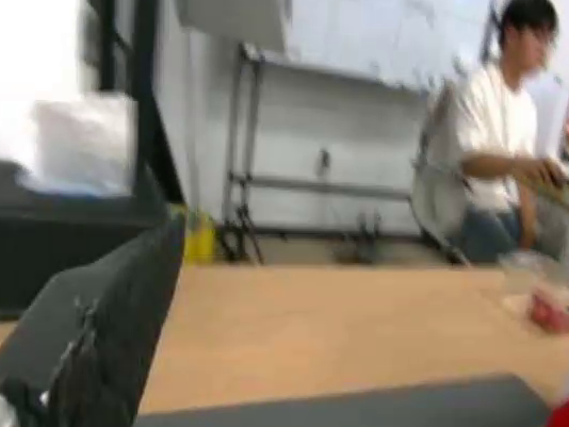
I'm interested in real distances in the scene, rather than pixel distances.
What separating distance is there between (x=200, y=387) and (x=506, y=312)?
1.779 feet

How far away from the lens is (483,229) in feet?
6.93

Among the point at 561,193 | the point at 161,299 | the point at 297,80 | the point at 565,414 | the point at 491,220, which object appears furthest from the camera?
the point at 297,80

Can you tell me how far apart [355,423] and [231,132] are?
2.49 meters

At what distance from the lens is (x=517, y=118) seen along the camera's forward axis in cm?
236.3

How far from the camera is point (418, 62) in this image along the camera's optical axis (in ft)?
10.77

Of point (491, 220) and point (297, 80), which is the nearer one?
point (491, 220)

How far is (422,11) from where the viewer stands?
3.20 metres

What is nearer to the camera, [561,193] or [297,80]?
[561,193]

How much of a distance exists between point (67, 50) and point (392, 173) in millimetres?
3126

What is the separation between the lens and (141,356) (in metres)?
0.11

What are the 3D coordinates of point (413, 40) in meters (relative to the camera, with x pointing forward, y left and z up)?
(3.236, -0.819, 0.814)

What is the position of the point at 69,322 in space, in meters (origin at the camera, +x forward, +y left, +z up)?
(0.091, 0.036, -0.014)

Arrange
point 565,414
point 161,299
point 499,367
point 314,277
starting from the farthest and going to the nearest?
1. point 314,277
2. point 499,367
3. point 565,414
4. point 161,299

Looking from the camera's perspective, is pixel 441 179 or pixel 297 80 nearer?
pixel 441 179

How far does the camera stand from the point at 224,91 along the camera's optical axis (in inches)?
119.56

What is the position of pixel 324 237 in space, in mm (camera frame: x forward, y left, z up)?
(3497, -277, -126)

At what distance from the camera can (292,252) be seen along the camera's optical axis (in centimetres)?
324.6

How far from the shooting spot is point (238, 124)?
3.05m

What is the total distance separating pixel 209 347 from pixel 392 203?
3.19 metres

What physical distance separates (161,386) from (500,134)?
2.13 m

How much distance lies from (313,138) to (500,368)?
269.6cm

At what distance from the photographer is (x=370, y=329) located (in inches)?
27.09
